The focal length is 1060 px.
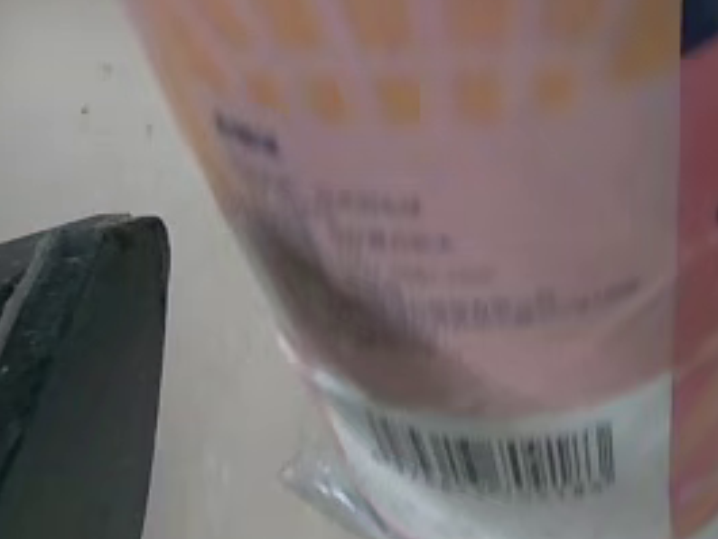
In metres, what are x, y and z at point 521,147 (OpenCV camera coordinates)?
(0.011, -0.008, 0.069)

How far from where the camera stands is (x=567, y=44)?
0.063 metres

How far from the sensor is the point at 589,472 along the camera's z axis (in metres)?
0.104

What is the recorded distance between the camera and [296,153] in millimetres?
75

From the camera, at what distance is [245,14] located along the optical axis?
66 mm

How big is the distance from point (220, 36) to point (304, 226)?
0.062ft

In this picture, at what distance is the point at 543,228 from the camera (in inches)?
2.98

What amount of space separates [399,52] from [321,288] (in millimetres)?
29

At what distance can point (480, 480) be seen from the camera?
10.6cm

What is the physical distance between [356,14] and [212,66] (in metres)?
0.013

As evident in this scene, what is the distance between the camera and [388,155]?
71 mm

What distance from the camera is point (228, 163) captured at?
8.2 centimetres

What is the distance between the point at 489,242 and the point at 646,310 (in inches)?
0.70

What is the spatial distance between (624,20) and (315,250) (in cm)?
3.2

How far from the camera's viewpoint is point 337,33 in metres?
0.064

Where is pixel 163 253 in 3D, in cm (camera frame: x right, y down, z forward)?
(-1.7, -0.2, 9.5)

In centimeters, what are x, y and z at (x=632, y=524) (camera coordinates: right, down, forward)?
(2.9, 2.7, 11.5)
